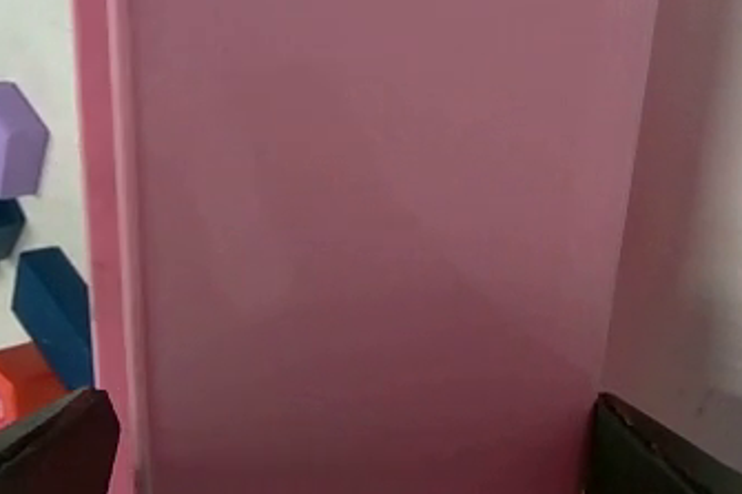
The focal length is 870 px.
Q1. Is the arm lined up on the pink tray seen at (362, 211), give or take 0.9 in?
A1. no

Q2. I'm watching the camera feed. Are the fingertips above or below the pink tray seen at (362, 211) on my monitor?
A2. below

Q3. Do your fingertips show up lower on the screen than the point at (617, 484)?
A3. no

